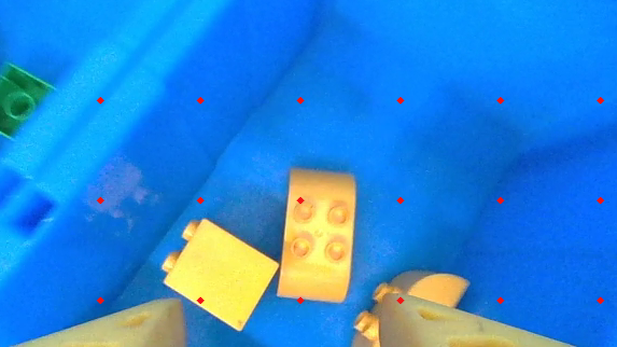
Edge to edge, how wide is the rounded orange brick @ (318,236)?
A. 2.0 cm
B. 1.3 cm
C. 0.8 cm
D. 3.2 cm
D
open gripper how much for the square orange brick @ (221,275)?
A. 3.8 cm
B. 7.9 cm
A
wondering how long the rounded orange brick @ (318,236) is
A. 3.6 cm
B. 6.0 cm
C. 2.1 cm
B
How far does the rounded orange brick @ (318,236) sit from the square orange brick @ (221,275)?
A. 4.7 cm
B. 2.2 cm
A
